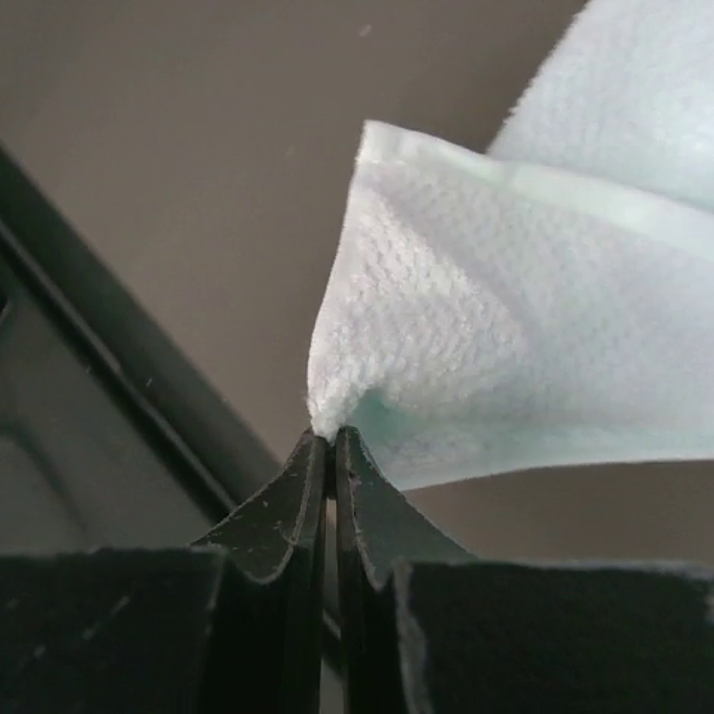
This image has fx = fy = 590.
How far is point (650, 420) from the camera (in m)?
0.17
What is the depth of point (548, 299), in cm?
16.1
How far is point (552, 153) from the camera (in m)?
0.17
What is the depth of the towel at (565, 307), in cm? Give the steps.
True size ≈ 12.9 cm
Opposite edges: (565, 36), (565, 463)
Size in pixels = 463 − 36 = 427 px
Distance = focal length × true size ÷ size in pixels = 590 × 12.9 ÷ 427 = 17.8 cm
